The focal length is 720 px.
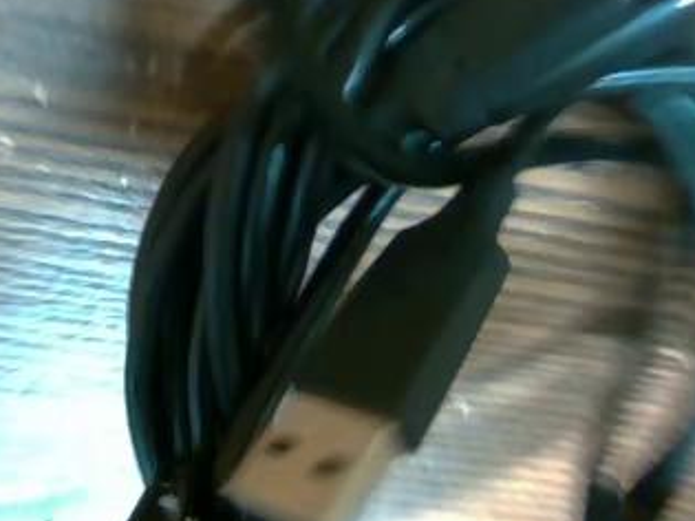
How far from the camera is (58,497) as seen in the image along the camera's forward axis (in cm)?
14.0

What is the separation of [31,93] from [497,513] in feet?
0.41

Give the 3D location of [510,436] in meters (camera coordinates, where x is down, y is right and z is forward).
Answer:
(0.036, 0.032, 0.153)

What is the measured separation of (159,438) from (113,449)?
1.37 inches

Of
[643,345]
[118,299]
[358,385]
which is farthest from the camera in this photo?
[643,345]

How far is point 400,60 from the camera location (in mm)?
112

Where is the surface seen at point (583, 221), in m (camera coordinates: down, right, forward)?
(-0.007, 0.041, 0.137)

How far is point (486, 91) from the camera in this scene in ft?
0.36

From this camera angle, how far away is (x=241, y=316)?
109mm

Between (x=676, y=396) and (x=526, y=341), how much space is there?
36 millimetres

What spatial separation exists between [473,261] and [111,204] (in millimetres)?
61

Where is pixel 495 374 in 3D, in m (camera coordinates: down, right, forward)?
(0.022, 0.028, 0.147)

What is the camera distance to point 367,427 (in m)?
0.10

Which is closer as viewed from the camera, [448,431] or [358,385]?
[358,385]

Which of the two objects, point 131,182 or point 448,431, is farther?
point 448,431

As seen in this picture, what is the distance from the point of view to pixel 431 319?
0.367 feet

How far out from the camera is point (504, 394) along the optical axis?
0.489 ft

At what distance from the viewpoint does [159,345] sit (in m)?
0.11

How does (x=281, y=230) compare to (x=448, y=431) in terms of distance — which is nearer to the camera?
(x=281, y=230)

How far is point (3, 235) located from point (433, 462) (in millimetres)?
96

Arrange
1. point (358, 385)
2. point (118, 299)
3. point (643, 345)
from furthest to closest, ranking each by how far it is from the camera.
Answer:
1. point (643, 345)
2. point (118, 299)
3. point (358, 385)

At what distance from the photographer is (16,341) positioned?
12.5 centimetres

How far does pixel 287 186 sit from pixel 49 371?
0.06 meters
